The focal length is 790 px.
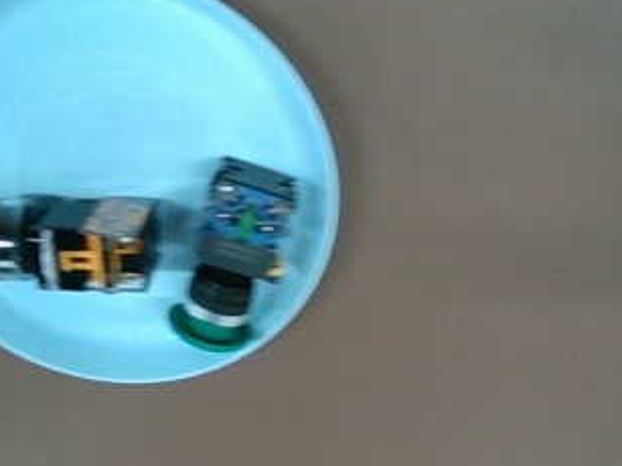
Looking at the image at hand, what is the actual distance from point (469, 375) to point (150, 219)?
0.173 metres

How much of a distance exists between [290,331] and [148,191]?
9.4 cm

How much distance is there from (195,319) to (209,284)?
20 mm

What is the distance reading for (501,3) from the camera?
0.314m

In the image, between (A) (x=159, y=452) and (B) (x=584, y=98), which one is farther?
(A) (x=159, y=452)

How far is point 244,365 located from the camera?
1.266 ft

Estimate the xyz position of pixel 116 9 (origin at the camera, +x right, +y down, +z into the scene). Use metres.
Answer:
(-0.076, -0.087, 0.314)

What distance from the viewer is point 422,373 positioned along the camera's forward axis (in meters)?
0.387

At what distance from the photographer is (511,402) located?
0.395m

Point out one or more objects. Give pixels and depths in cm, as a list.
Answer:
- orange switch [71, 246]: 31.9 cm
- plate [75, 63]: 32.4 cm

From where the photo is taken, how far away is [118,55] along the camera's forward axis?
1.058 feet

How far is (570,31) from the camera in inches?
12.54

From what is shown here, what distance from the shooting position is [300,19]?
318 millimetres

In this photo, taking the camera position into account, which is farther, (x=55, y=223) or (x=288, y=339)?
(x=288, y=339)

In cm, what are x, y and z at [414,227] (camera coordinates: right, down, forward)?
(4.7, -0.2, 35.5)

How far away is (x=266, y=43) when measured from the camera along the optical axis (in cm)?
30.2

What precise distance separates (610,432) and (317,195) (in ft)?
0.682
